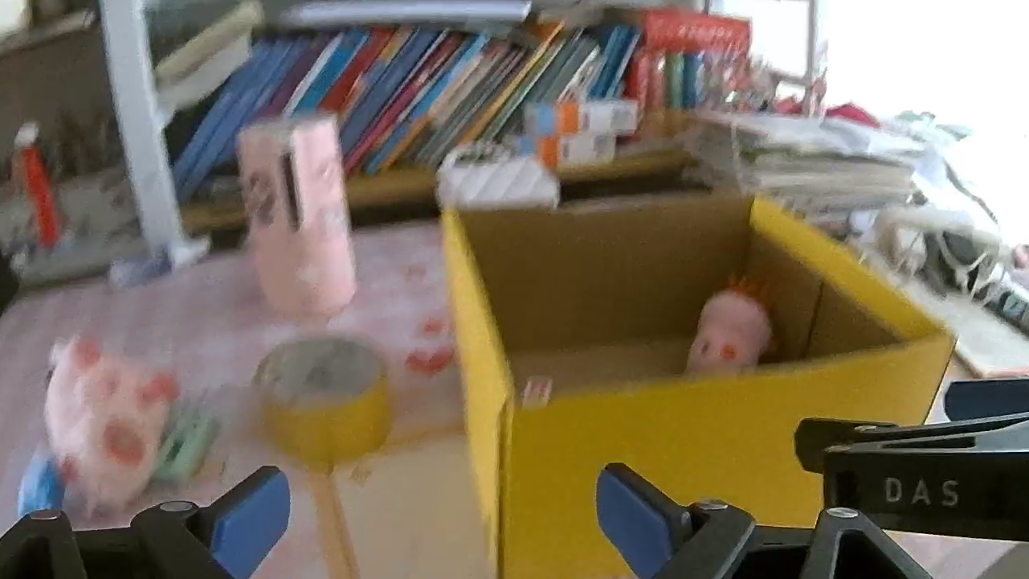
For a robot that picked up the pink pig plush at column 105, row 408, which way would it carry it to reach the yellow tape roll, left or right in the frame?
Right.
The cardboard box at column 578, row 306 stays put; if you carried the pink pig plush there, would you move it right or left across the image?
Right.
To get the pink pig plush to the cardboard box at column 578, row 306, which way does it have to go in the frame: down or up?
Up.
